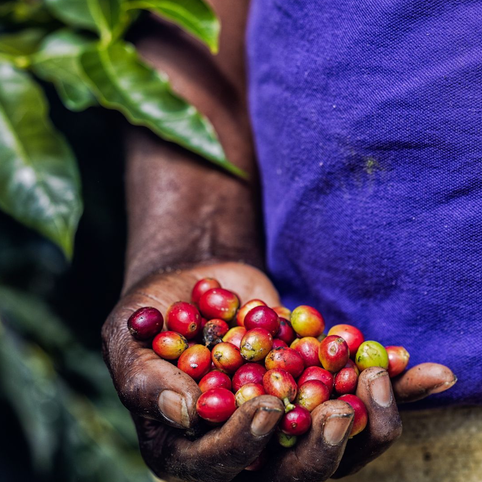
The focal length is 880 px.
Depth of the handful of coffee cherries from the viewer in cm? Answer in a sentence.
It's about 32.1 cm away.
What distance separates the green leaf at <149, 100> from the camera in cm? Answer in a sentence.
It's 38.3 cm away.
What's the straight distance from the handful of coffee cherries at <262, 355> over to the green leaf at <149, 100> in cm? Tell me briefly.
roughly 13.5 cm
what is distance of pixel <307, 463> to the camera
Measure in cm. Tell me briefly.
Roughly 28.3 cm from the viewpoint.
Can you tell how far pixel <445, 433> is from the camera in cm? Answer in a sentence.
It's about 35.1 cm away.
How far off is pixel <375, 246> from whoever took this picture in cm? Tell me briefly.
Estimated at 32.6 cm.
